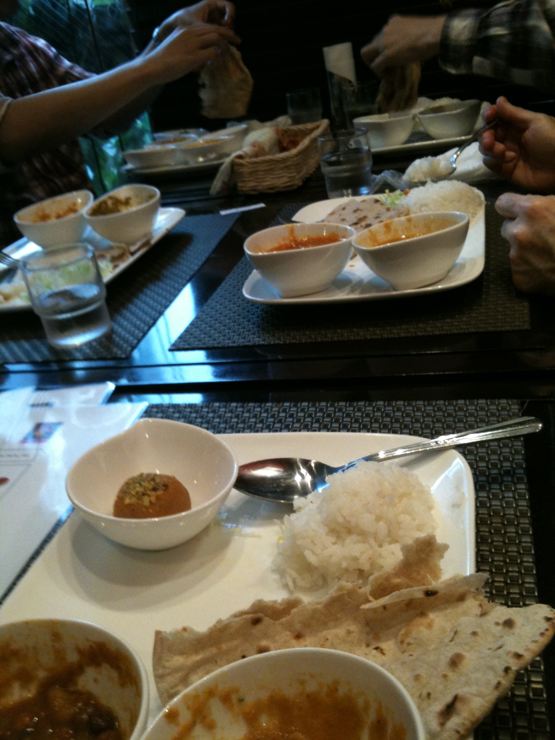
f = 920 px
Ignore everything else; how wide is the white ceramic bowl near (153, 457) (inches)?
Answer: 3.8 inches
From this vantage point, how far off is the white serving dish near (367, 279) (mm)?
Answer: 920 millimeters
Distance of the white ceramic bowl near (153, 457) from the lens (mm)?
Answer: 704 millimeters
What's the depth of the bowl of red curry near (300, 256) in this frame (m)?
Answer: 0.879 meters
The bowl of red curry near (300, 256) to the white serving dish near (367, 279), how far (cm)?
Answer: 8.1 centimeters
